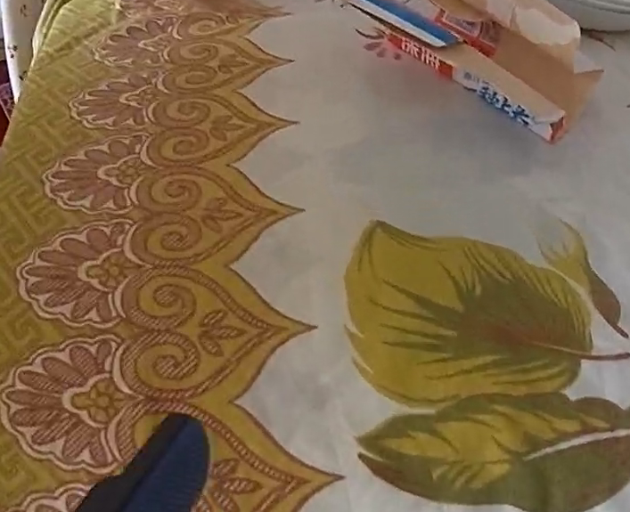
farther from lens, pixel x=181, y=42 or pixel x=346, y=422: pixel x=181, y=42
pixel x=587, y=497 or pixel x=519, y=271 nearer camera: pixel x=587, y=497
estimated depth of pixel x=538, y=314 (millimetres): 212
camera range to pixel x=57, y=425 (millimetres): 189
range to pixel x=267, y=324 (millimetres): 214
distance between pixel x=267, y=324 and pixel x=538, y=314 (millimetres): 110
